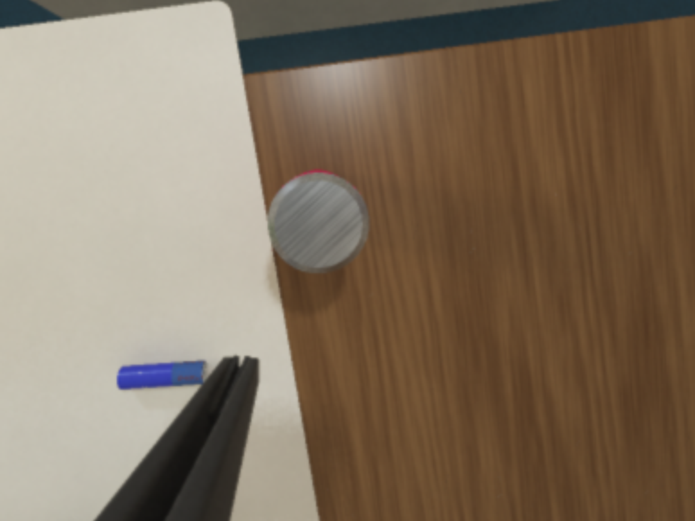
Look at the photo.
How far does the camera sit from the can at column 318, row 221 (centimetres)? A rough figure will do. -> 23 centimetres
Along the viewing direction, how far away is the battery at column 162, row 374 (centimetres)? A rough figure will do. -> 36 centimetres
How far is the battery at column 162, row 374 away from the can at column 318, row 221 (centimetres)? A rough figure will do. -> 21 centimetres
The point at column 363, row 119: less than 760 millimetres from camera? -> yes
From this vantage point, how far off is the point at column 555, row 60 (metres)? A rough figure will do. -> 0.35 metres
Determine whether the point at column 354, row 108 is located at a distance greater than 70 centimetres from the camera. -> no
